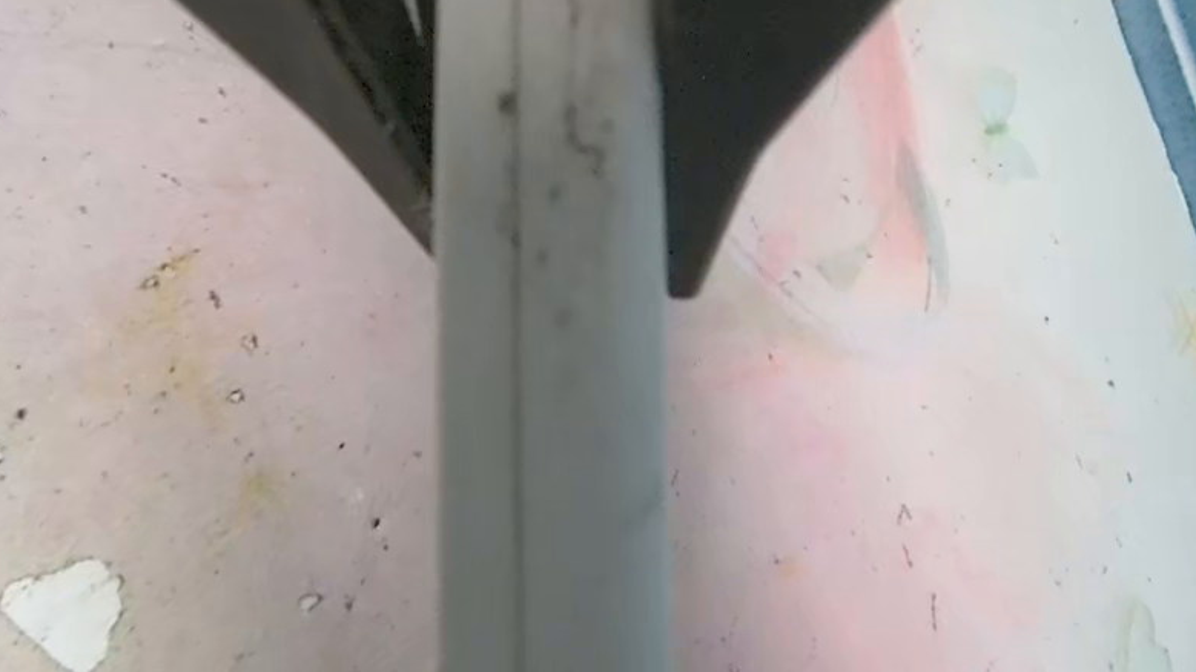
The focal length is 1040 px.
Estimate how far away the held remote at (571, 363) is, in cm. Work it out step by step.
Real size ≈ 1.5 cm
Opposite edges: (437, 365), (665, 362)
Size in the image = √((665 - 437)² + (365 - 362)²) = 228 px
Depth = focal length × real size / size in the image = 1040 × 1.5 / 228 = 6.8 cm
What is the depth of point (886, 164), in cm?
35.4
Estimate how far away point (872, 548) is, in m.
0.32
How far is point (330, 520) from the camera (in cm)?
22.5
